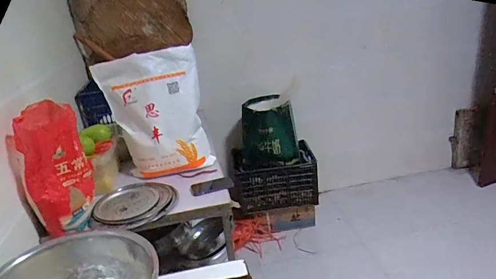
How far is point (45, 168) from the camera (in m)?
1.048
